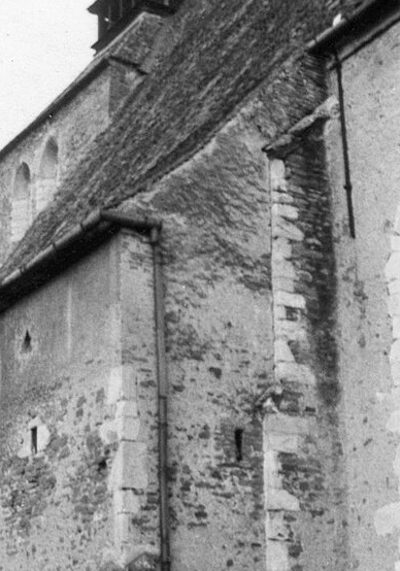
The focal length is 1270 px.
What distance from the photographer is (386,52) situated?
12.8m

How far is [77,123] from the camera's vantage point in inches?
973

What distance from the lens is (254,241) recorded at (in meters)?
13.4

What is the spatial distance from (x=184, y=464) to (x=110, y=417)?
0.83 metres

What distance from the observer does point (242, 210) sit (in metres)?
13.4

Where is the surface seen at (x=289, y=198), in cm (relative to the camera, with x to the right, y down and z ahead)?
(91, -89, 1301)

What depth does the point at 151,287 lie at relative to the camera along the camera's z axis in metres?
12.6

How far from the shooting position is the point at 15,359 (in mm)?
14573

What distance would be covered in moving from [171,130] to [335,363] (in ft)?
15.5

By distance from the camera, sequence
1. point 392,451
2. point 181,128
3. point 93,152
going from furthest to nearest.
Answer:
point 93,152
point 181,128
point 392,451

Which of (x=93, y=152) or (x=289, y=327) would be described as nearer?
(x=289, y=327)

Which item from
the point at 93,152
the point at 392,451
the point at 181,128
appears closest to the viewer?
the point at 392,451

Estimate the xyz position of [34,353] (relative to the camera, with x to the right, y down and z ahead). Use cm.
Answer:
(-184, 75, 1420)

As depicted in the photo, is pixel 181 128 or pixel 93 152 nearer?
pixel 181 128

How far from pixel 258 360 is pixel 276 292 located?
2.60 feet

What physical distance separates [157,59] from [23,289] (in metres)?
9.74

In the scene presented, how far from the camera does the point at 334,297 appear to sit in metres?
12.9

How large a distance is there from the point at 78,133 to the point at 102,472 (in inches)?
519

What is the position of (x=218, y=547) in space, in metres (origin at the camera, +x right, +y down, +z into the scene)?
(0.17, 2.51, 12.02)

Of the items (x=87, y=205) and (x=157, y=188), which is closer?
(x=157, y=188)

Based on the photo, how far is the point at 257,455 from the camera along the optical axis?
12585mm

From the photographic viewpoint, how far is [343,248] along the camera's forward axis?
42.5ft

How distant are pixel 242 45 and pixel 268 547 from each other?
739cm
